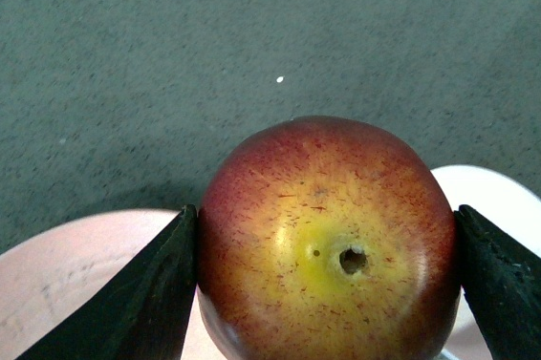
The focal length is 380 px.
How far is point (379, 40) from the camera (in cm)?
36.7
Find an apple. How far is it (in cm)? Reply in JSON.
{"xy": [328, 232], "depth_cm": 8.4}
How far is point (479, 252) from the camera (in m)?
0.082
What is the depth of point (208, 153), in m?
0.280
